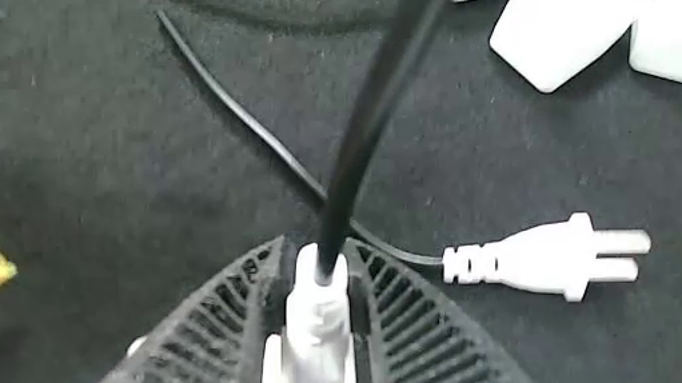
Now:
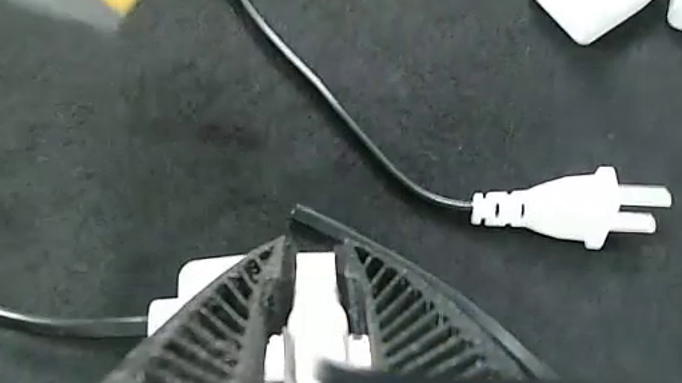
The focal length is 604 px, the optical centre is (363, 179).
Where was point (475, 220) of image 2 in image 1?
[448, 278]
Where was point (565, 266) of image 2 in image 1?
[546, 320]
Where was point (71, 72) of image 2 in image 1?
[19, 149]
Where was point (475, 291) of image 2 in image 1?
hidden
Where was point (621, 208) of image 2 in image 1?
[598, 256]
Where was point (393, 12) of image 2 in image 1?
[352, 71]
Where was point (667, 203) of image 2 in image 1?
[647, 248]
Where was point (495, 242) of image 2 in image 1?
[471, 299]
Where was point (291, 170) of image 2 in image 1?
[252, 236]
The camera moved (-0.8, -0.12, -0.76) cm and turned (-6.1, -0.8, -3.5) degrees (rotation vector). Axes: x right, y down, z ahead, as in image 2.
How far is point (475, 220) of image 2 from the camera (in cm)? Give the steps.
Match in image 1: (448, 278)
Lens distortion: small
Without the rotation = (448, 278) rotated by (6.1, 0.8, 3.5) degrees = (451, 218)
Disparity in x = 451 - 475 = -24 px
Pixels from centre = 451 - 363 = 88 px
Depth = (focal length · move right - pixels from centre · move ahead) / disparity = (604 · (-0.8) - 88 · (-0.76)) / (-24) = (-483.2 - (-66.88)) / (-24) = -416.32 / (-24) = 17.3 cm
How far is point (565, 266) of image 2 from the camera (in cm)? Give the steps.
Match in image 1: (546, 320)
Lens distortion: small
Without the rotation = (546, 320) rotated by (6.1, 0.8, 3.5) degrees = (545, 265)
Disparity in x = 545 - 565 = -20 px
Pixels from centre = 545 - 363 = 182 px
Depth = (focal length · move right - pixels from centre · move ahead) / disparity = (604 · (-0.8) - 182 · (-0.76)) / (-20) = (-483.2 - (-138.32)) / (-20) = -344.88 / (-20) = 17.2 cm
